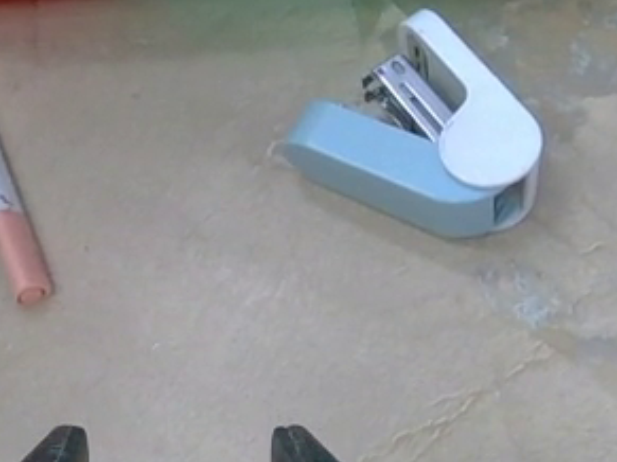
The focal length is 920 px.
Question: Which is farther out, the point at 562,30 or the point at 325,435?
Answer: point at 562,30

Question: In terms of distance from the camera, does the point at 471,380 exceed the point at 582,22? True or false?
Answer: false

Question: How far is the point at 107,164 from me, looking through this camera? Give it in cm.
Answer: 30.1

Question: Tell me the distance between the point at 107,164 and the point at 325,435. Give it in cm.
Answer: 11.7

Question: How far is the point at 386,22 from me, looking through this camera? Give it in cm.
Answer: 31.0

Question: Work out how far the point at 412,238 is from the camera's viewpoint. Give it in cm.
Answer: 27.3

